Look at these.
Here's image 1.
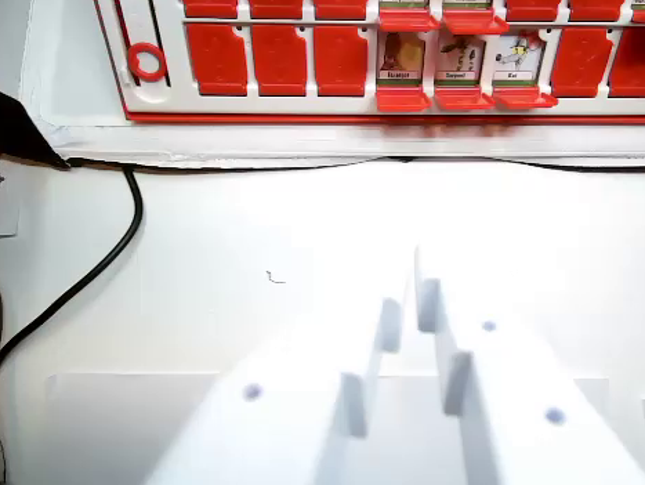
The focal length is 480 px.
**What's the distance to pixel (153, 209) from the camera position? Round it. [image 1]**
about 0.28 m

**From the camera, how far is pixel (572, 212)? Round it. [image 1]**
about 0.27 m

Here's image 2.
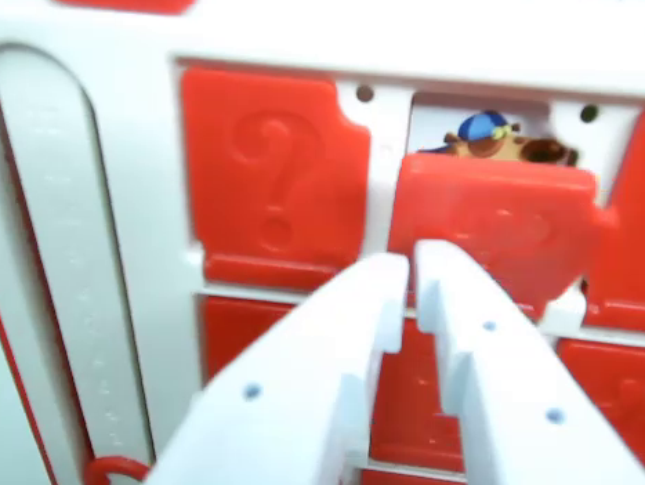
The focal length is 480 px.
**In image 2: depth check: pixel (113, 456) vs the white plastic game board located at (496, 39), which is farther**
pixel (113, 456)

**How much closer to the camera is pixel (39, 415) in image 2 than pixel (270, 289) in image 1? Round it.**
0.16 m

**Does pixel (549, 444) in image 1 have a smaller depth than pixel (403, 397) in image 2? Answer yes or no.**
yes

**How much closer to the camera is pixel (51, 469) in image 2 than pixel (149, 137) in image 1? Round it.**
0.16 m

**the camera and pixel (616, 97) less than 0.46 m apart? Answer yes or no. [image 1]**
yes

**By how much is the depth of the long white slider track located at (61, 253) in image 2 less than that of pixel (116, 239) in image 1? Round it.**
0.19 m

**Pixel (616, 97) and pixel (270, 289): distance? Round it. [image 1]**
about 0.22 m

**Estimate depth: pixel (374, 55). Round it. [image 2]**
about 0.06 m

